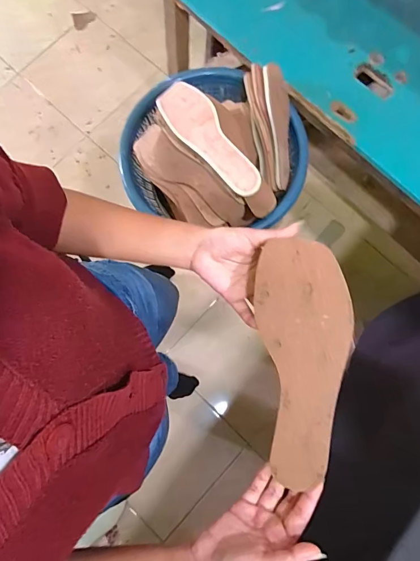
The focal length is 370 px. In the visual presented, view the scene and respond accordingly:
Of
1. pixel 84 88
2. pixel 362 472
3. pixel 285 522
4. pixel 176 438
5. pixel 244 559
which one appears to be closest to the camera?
pixel 244 559

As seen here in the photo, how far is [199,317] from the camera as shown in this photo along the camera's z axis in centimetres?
132.9

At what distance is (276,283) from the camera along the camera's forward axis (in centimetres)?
34.9

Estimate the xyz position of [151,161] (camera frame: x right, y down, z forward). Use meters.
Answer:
(-0.114, -0.233, 0.728)

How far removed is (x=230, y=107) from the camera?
0.747 metres

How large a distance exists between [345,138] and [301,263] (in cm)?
53.8

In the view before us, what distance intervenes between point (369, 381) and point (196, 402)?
0.593 metres

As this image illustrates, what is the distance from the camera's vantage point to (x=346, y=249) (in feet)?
4.594

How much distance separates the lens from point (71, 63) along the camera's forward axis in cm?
155.3

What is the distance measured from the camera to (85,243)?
410 mm

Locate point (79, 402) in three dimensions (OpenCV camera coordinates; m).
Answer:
(-0.089, 0.083, 0.253)

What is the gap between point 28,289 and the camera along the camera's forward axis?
0.733 feet

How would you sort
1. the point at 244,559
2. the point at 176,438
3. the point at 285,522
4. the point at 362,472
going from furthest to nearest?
the point at 176,438 > the point at 362,472 > the point at 285,522 > the point at 244,559

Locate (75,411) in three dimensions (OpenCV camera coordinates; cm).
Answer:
(-9.0, 8.8, 24.8)

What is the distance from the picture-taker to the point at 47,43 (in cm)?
160.8

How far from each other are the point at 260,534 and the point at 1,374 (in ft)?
0.942

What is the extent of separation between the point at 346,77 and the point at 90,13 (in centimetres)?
135.1

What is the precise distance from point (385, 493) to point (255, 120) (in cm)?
71.8

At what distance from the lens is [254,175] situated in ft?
2.252

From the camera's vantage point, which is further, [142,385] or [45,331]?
[142,385]

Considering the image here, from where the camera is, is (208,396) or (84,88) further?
(84,88)

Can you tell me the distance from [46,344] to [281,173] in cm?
66.7
